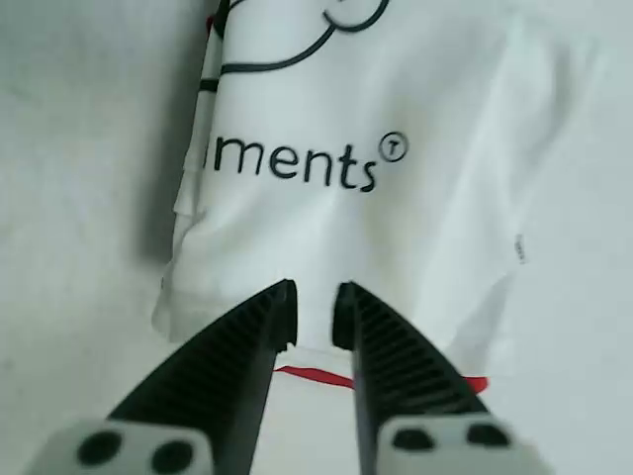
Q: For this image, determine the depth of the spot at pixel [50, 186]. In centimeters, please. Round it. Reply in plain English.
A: 21 cm, roughly.
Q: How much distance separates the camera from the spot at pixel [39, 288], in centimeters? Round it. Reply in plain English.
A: It's roughly 21 cm from the lens.
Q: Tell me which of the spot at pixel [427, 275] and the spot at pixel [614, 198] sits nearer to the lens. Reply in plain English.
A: The spot at pixel [427, 275] is nearer.
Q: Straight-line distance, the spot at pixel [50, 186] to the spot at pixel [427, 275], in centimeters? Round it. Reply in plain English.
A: Just about 18 cm.
